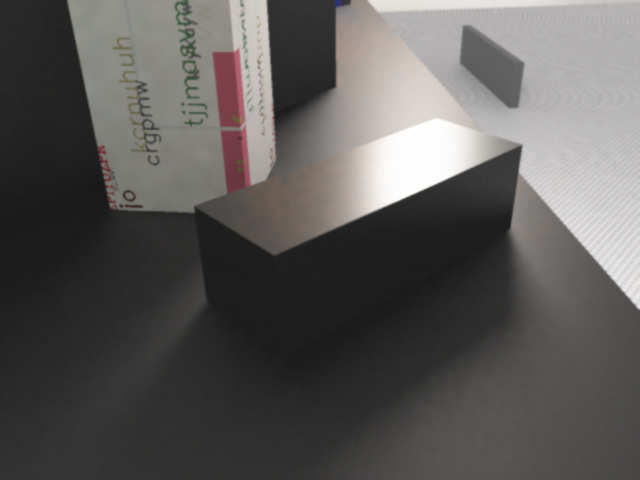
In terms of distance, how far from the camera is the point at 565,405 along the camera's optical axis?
0.668ft

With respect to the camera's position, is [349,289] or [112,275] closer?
[349,289]

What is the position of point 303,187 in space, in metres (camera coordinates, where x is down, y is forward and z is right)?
(-0.021, 0.250, -0.006)

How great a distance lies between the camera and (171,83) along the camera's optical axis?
294mm

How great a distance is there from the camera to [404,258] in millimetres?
255

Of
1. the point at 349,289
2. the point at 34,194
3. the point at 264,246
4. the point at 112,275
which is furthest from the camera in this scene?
the point at 34,194

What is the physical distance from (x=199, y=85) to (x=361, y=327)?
0.447ft

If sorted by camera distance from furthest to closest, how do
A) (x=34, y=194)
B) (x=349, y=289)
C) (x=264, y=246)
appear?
(x=34, y=194) → (x=349, y=289) → (x=264, y=246)

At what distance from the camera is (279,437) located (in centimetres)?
19.5

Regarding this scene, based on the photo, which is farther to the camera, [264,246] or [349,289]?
[349,289]

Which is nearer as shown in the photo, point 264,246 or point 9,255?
point 264,246

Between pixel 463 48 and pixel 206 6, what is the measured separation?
3341 millimetres

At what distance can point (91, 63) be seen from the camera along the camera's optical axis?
0.965 feet

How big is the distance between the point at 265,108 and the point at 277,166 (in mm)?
40

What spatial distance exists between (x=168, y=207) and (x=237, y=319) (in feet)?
0.35

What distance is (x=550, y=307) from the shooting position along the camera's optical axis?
250 mm

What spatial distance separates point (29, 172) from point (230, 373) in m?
0.18

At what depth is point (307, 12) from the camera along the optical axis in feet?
1.52

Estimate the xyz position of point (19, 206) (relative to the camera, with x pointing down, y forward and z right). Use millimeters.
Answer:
(-18, 333, -158)

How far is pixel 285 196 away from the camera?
24.3 cm

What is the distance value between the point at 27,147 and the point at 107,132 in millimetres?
50

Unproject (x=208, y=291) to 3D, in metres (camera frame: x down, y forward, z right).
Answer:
(0.021, 0.254, -0.045)

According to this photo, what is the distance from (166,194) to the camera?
323 millimetres
